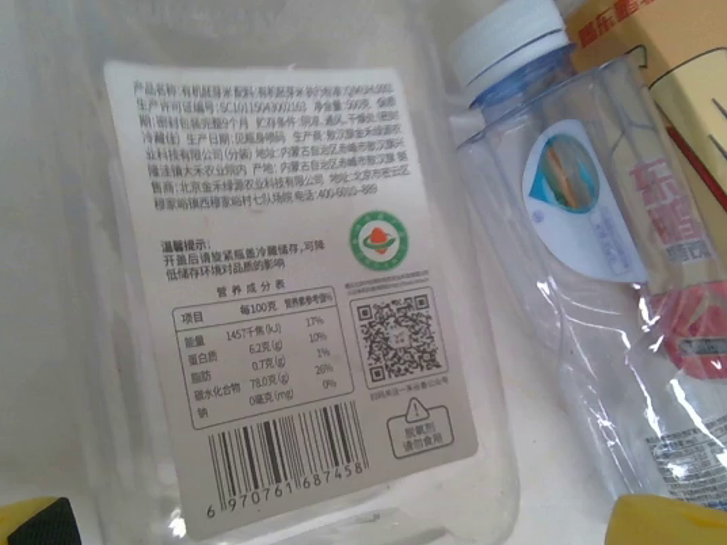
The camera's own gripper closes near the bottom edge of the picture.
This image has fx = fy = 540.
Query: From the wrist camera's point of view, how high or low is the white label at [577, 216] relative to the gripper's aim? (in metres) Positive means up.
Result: 0.025
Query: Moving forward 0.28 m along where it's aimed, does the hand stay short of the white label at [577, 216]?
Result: no
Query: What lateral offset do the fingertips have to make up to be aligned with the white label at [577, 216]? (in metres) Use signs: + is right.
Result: 0.084
